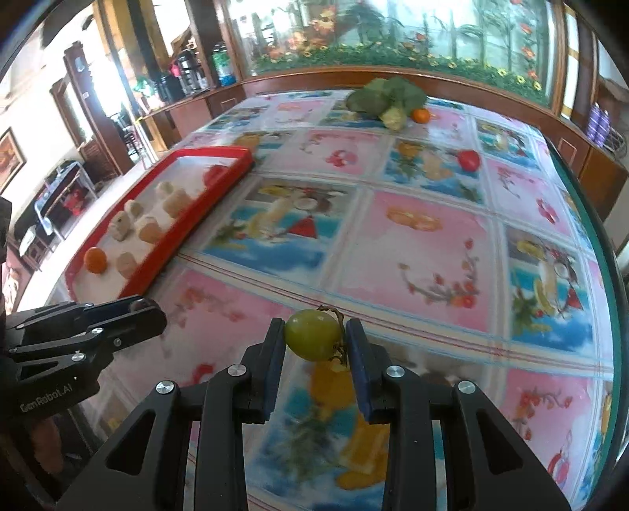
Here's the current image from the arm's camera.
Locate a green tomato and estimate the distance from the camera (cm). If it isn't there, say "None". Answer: (313, 339), 10 centimetres
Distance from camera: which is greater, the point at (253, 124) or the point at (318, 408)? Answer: Looks like the point at (253, 124).
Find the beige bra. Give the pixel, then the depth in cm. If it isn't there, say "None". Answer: None
